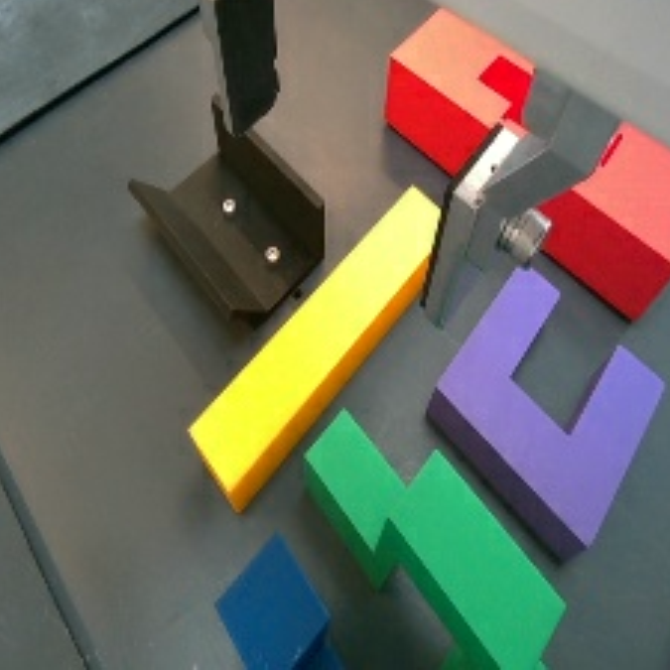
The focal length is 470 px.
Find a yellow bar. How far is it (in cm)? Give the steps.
Location: (254, 424)
Edge pixels: (289, 319), (353, 372)
Span in the image = √((353 − 289)² + (372 − 319)²) = 83 px
Real span ≈ 4.9 cm
Depth = focal length × real span / span in the image = 470 × 4.9 / 83 = 27.7 cm
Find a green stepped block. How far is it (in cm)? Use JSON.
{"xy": [498, 611], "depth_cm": 16.5}
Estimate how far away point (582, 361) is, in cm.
31.7
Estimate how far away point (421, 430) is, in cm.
29.7
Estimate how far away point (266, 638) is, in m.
0.16
